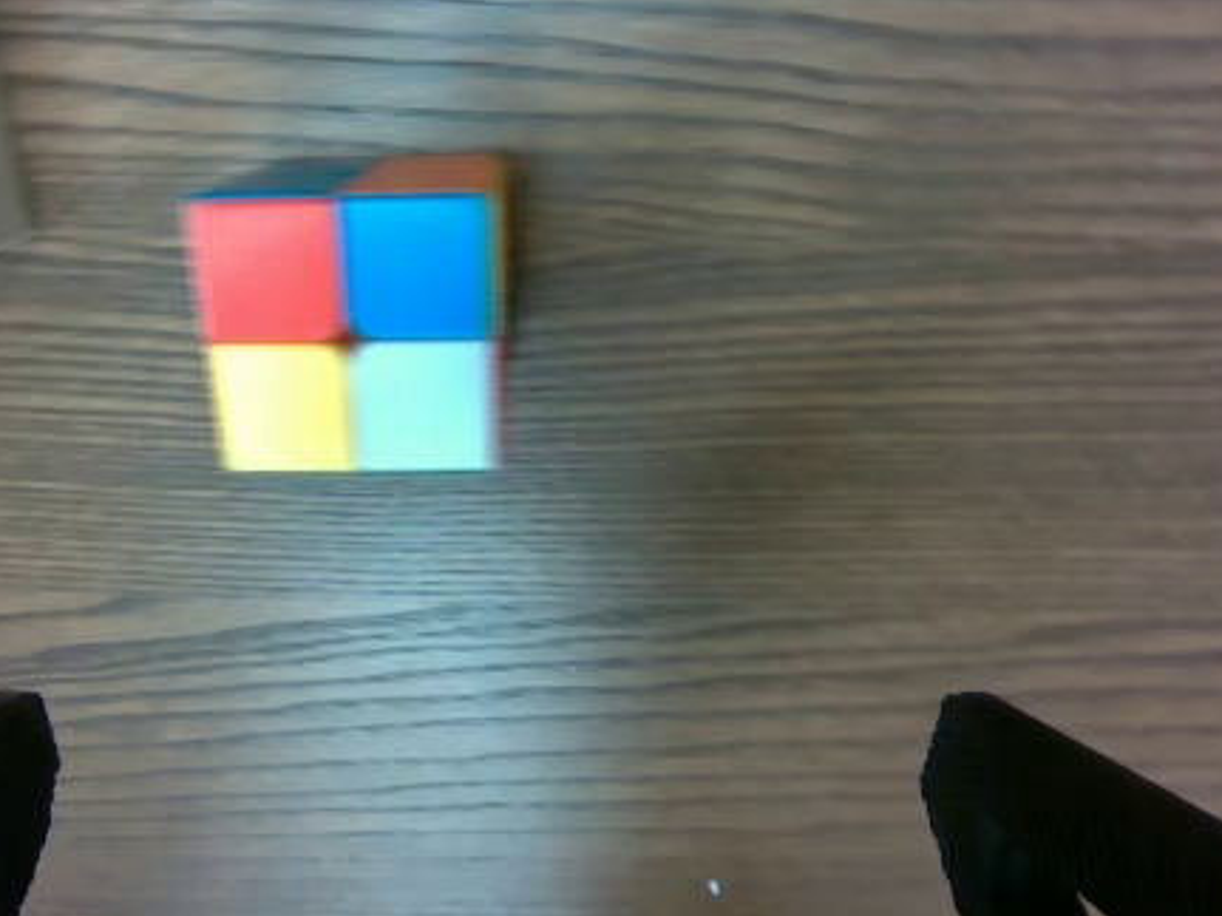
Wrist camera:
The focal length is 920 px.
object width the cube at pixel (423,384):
2.5 centimetres
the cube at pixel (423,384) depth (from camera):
15.8 centimetres
